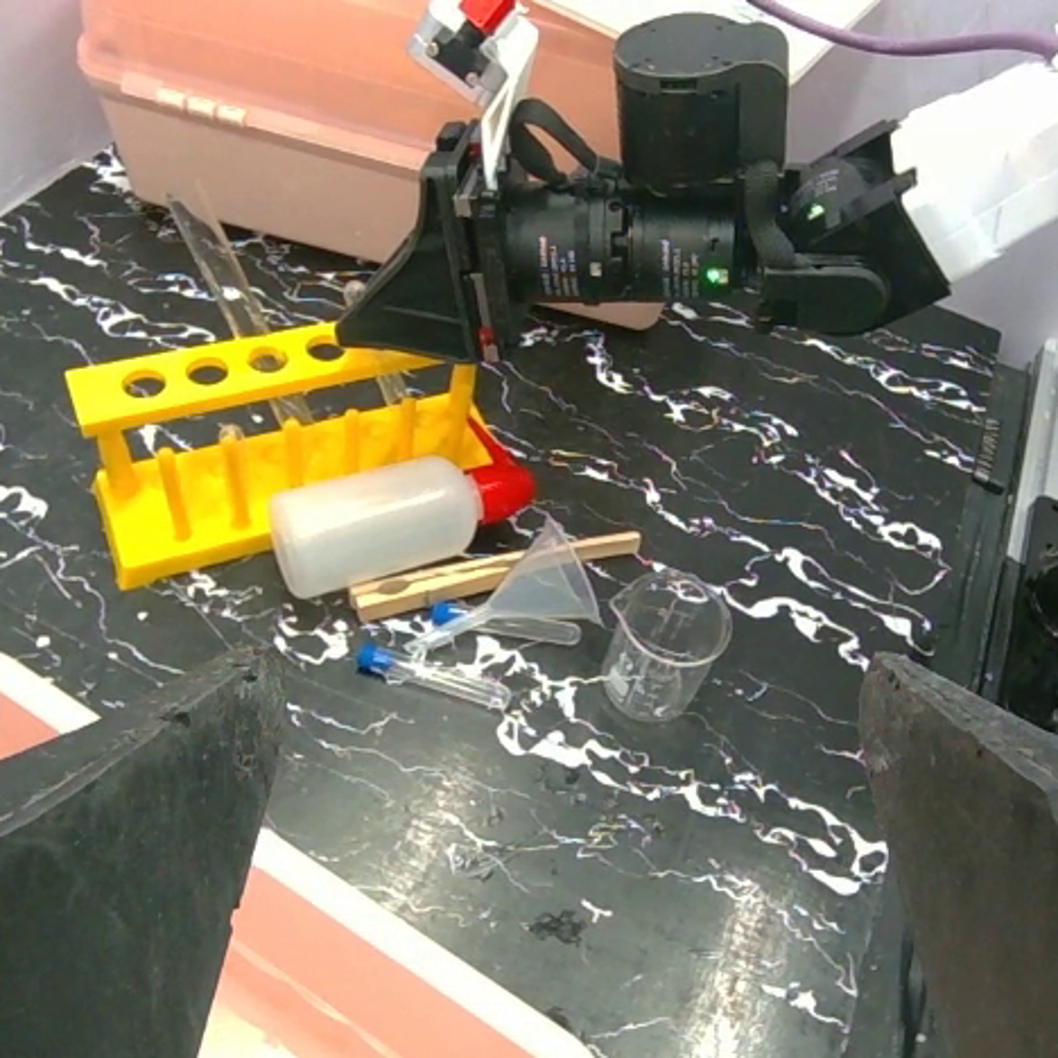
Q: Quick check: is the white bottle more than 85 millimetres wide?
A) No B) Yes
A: A
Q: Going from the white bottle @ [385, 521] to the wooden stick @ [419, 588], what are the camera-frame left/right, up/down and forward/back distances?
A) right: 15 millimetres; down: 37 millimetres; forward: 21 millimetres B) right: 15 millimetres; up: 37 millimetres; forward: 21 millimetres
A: A
